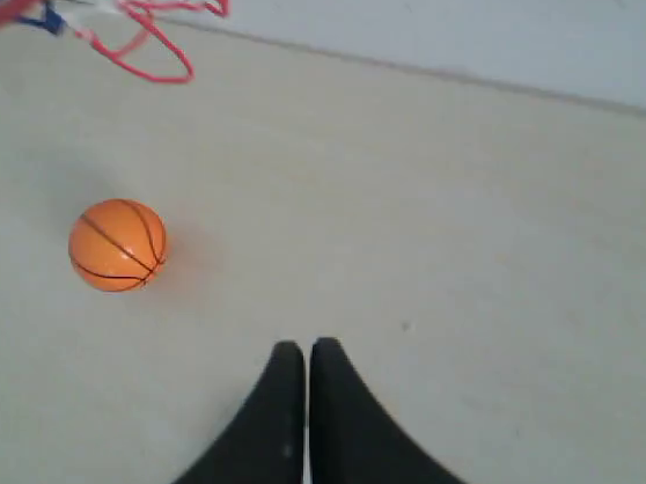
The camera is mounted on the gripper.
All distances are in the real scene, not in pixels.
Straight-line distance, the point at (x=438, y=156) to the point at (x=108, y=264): 19.7 cm.
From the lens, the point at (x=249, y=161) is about 37.6 cm away.
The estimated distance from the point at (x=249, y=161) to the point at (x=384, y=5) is 13.1 cm.
